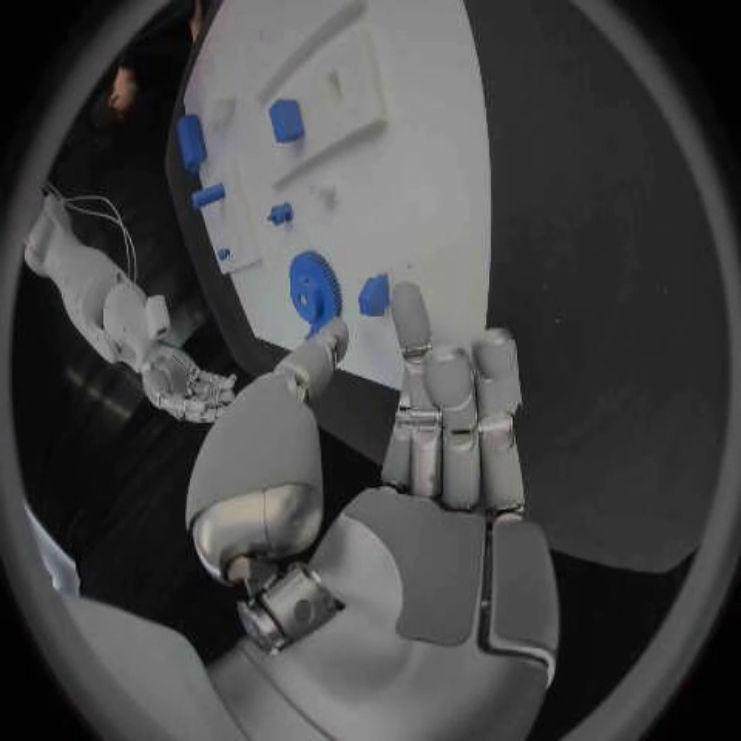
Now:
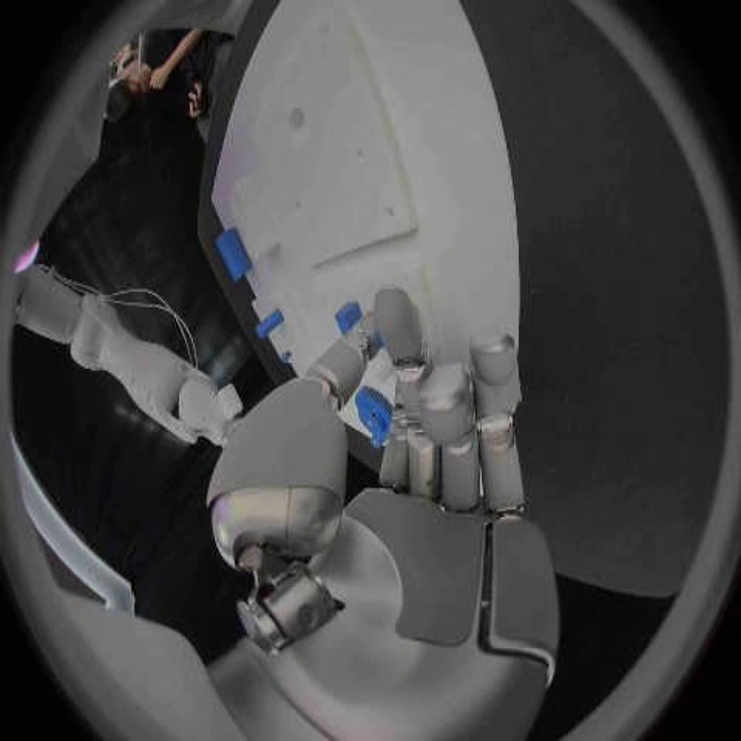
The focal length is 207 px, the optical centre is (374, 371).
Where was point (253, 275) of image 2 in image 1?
[205, 165]
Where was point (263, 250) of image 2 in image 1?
[218, 105]
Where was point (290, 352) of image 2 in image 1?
[230, 250]
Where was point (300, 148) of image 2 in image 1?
out of view
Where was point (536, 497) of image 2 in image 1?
[531, 398]
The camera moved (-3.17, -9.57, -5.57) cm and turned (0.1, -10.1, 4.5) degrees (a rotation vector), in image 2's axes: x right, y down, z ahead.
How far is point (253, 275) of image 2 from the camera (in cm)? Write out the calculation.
Same point in image 1: (205, 165)
Lens distortion: too large to triangulate
Depth by eye ≈ 28.4 cm
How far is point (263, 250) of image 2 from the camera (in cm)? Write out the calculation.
Same point in image 1: (218, 105)
Lens distortion: too large to triangulate
Depth by eye ≈ 18.4 cm
